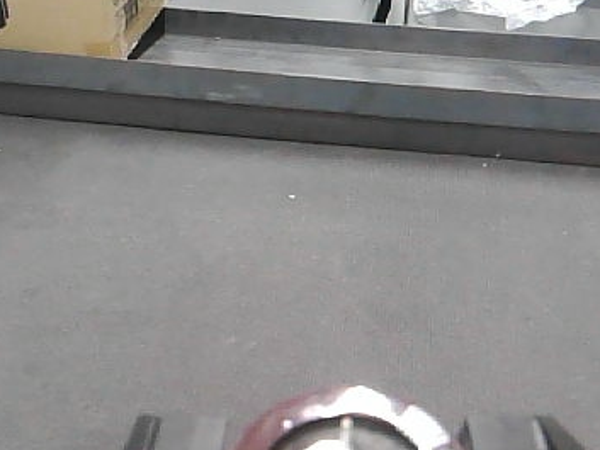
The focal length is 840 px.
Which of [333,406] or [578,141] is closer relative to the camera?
[333,406]

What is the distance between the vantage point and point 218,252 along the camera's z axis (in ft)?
2.414

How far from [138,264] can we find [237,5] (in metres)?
0.911

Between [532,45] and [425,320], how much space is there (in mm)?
564

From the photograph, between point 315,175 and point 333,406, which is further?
point 315,175

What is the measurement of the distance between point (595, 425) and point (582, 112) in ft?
1.257

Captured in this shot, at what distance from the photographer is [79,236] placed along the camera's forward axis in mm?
750

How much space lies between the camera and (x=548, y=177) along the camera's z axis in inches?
33.60

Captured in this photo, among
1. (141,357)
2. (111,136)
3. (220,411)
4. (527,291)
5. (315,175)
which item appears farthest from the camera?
(111,136)

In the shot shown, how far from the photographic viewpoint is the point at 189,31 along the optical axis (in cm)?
114.2

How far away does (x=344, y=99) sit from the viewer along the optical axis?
0.870 meters

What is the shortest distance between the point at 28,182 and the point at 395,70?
48.0 centimetres

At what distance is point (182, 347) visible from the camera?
24.85 inches

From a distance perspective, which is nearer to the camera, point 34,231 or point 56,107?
point 34,231

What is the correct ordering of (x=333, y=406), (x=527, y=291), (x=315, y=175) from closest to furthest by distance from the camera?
(x=333, y=406) < (x=527, y=291) < (x=315, y=175)

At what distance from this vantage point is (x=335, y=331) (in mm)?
648

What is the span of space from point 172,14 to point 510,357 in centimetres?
72.1

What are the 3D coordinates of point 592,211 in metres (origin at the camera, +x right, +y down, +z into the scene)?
(0.285, -0.013, 0.802)

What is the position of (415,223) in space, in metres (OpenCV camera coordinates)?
(0.108, -0.001, 0.778)

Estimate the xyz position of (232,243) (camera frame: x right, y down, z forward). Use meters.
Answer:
(-0.061, 0.017, 0.748)

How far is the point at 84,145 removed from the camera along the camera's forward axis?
0.889 m

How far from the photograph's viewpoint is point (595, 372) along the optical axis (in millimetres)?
612

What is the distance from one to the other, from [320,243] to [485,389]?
0.219 m
